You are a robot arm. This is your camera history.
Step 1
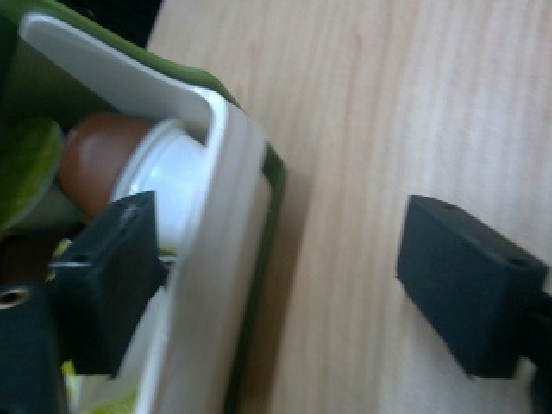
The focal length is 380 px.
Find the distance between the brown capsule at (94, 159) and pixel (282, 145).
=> About 0.096 m apart.
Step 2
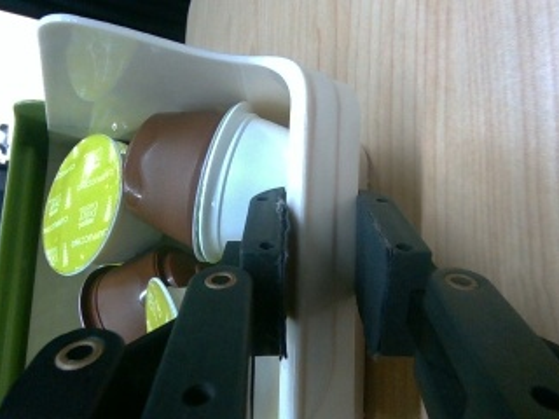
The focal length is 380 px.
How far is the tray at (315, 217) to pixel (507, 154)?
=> The distance is about 0.057 m.
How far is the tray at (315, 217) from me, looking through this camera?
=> 0.092 m.
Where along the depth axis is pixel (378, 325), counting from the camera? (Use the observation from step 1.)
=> Somewhere near 0.127 m.
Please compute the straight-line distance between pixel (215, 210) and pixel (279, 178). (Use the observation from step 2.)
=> Close to 0.022 m.
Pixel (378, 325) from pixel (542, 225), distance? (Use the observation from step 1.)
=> About 0.055 m, straight-line.
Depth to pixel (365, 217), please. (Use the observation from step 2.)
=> About 0.090 m.
